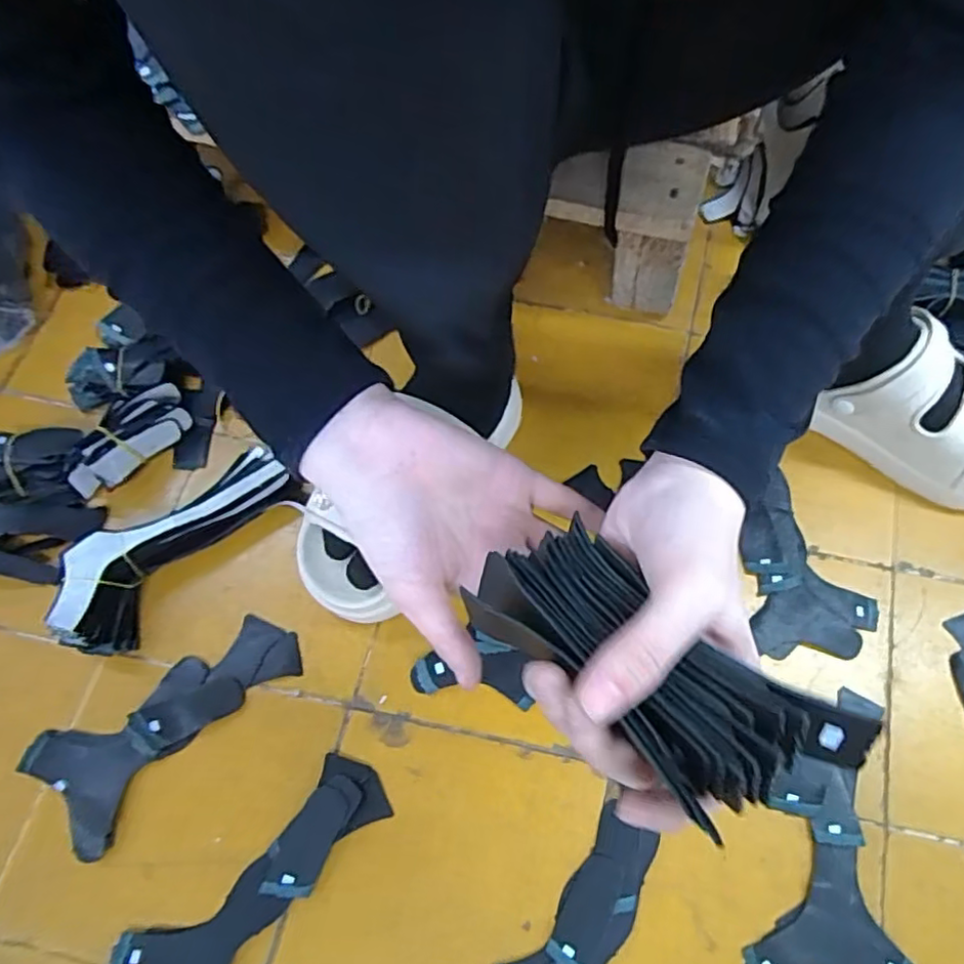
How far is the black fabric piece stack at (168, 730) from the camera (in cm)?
48.3
